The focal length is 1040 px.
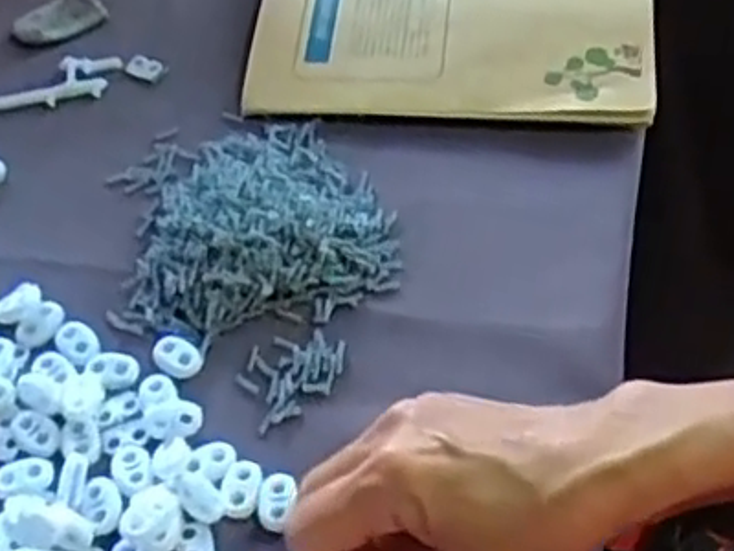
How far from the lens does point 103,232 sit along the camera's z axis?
0.51 metres

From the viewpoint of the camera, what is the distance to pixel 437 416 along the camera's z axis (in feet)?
1.14

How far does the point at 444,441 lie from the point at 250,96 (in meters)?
0.27

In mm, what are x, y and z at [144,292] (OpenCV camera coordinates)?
(-97, 8, 480)

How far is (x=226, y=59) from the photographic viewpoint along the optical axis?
567mm

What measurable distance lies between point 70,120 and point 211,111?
0.243 ft

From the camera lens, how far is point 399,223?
49.5 centimetres

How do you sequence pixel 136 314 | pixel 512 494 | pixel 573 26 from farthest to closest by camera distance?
pixel 573 26, pixel 136 314, pixel 512 494

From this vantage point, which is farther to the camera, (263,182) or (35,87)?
(35,87)

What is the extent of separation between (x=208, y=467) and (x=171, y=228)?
116 millimetres

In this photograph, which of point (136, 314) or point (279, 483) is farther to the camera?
point (136, 314)

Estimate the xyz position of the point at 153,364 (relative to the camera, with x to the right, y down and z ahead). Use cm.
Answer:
(-8.9, 3.7, 45.7)

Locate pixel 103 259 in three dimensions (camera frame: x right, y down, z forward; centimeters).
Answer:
(-12.0, -0.7, 50.4)

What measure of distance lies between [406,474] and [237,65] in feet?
0.99

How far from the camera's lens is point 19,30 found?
600mm

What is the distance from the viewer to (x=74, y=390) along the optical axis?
17.85 inches

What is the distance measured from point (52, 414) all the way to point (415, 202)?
183mm

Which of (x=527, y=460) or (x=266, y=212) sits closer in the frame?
(x=527, y=460)

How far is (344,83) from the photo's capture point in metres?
0.54

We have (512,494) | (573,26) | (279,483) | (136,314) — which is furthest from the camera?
(573,26)

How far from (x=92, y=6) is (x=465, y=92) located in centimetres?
22.4

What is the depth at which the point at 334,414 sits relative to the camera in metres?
0.44

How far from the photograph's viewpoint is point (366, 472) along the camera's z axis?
33.2 cm
